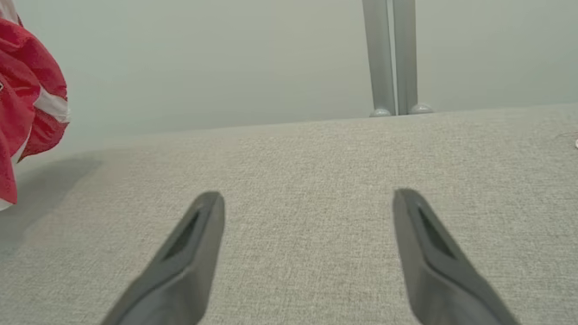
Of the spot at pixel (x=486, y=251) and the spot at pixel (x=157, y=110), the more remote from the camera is the spot at pixel (x=157, y=110).
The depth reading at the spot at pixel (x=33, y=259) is 0.314 m.
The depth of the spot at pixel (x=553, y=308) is 0.200 m.
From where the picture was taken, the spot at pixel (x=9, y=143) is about 0.339 m away.
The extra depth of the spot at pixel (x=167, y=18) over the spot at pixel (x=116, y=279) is 0.440 m.
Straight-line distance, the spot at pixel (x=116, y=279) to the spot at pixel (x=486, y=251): 0.227 m.
